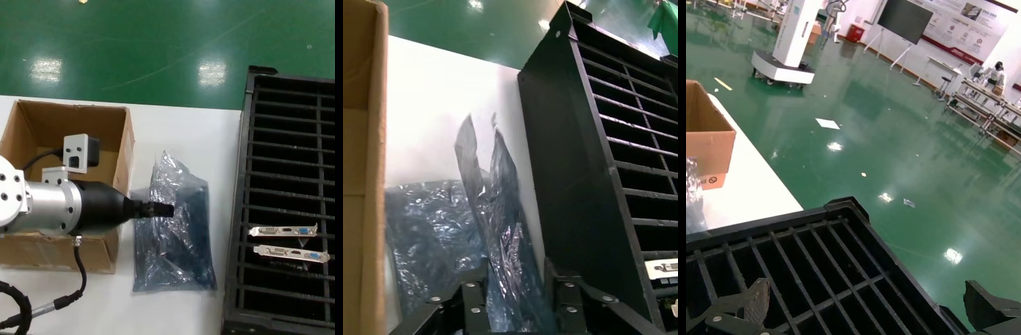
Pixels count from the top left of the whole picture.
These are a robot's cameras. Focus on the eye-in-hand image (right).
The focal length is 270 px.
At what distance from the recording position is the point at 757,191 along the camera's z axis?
0.716 meters

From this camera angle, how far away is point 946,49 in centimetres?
669.8

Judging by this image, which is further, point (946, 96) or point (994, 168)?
point (946, 96)

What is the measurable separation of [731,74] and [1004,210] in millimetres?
3481

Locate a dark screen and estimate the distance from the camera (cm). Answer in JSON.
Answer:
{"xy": [905, 20], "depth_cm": 654.9}

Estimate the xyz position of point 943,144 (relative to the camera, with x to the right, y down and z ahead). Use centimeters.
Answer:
(137.7, -35.9, 422.1)

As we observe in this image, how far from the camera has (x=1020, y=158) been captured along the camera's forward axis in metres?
5.644

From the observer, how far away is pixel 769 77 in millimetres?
3049

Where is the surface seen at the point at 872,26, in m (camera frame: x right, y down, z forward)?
(0.496, -3.784, 7.349)

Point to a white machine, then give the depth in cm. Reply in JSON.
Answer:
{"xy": [793, 42], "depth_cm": 304.7}

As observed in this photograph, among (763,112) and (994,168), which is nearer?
(763,112)

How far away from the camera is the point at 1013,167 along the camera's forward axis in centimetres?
481.7

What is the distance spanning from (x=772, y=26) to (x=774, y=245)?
627.2cm

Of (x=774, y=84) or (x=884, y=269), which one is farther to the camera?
(x=774, y=84)

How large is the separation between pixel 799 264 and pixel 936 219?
84.25 inches

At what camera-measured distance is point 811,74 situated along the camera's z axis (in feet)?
11.296

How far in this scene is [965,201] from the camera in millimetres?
2947

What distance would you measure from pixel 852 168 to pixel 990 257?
4.587ft

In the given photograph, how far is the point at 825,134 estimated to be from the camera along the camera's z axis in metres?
2.812
